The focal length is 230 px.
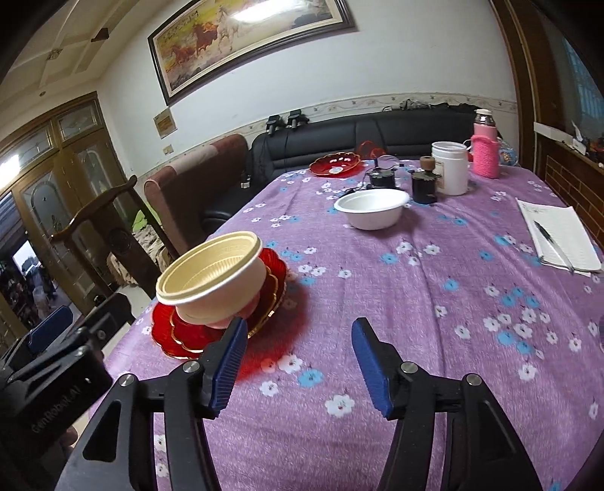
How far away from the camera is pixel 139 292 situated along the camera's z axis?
1967 mm

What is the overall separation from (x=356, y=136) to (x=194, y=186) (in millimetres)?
1112

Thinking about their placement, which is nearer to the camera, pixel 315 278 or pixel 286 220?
pixel 315 278

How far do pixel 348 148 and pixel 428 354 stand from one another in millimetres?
1465

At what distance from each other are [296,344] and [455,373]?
6.92 inches

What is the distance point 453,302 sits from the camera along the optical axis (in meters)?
0.229

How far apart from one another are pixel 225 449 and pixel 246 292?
172 millimetres

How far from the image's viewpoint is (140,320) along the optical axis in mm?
336

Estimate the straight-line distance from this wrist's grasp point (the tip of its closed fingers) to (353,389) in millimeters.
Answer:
116

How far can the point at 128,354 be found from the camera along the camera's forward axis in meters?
0.278

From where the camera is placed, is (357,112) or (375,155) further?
(357,112)

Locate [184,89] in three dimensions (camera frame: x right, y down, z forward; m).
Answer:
(-1.116, -1.680, 1.601)

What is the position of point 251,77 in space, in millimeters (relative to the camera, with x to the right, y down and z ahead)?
(-382, -1505, 1443)

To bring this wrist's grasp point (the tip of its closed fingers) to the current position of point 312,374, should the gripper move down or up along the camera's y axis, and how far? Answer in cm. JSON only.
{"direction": "down", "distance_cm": 7.9}

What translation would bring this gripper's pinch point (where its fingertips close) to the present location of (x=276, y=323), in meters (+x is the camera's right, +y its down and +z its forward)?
(-0.028, 0.042, 0.154)

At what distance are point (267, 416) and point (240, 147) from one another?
6.453ft

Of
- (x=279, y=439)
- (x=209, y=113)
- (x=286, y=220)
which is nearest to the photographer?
(x=279, y=439)

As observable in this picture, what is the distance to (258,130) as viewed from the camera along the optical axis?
69.08 inches

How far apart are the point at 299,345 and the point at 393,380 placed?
0.620ft

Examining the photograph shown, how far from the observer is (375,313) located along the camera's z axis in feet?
0.836

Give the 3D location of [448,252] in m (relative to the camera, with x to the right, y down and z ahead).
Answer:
(0.224, -0.012, 0.293)

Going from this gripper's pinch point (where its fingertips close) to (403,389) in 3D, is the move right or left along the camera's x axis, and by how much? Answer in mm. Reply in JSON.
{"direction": "right", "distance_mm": 36}

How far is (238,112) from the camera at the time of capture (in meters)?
1.680

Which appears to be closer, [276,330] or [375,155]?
[276,330]

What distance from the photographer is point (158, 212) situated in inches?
49.84

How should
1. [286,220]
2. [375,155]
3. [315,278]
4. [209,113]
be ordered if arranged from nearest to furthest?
[315,278] < [286,220] < [375,155] < [209,113]

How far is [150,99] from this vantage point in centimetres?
173.0
